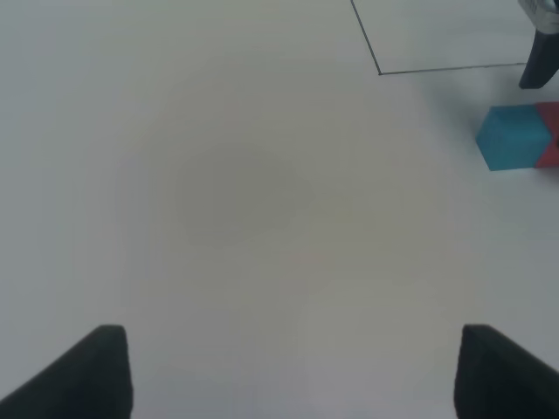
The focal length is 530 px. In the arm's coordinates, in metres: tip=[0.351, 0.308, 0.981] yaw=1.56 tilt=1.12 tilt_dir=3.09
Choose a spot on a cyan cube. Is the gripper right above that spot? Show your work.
Cyan cube: pixel (514, 136)
Spot straight below the gripper: below the picture
Offset right in the picture ≈ 0.200 m
Offset up in the picture ≈ 0.271 m
Picture right, in the arm's axes = (cos(yaw), sin(yaw)) = (cos(1.56), sin(1.56)) = (0.011, 1.000)
Picture up, in the arm's axes = (-sin(yaw), cos(yaw)) = (-1.000, 0.011)
Move = offset right * picture right + offset up * picture up = 0.200 * (0.011, 1.000) + 0.271 * (-1.000, 0.011) = (-0.269, 0.203) m
Target = tip + move = (0.351, 0.308) + (-0.269, 0.203) = (0.082, 0.511) m
Length of the move = sqrt((-0.269)^2 + 0.203^2) = 0.337 m
Lined up (within 0.02 m)? 0.337 >= 0.02, so no
